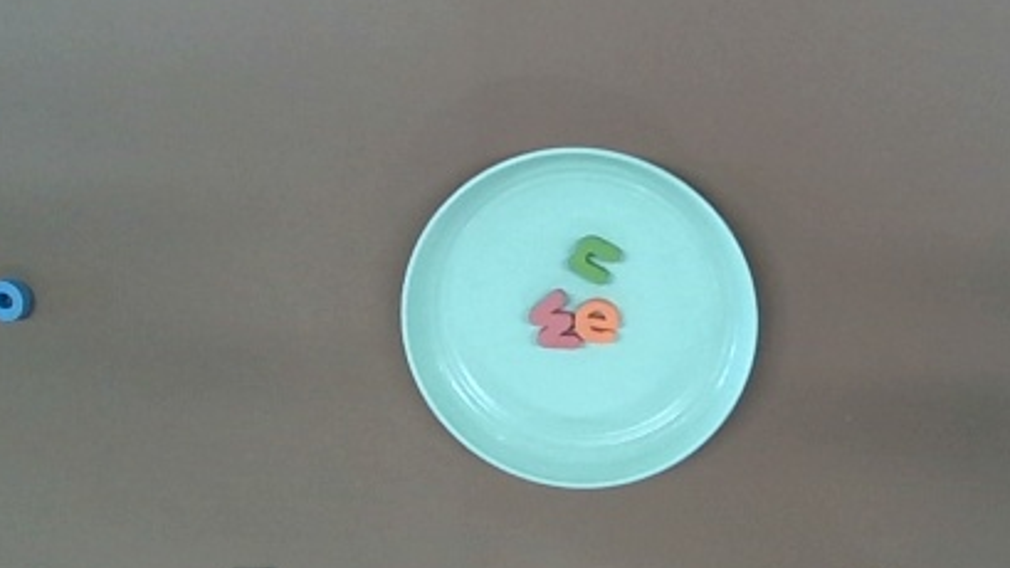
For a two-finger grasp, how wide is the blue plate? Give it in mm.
198 mm
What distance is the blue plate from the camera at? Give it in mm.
564 mm
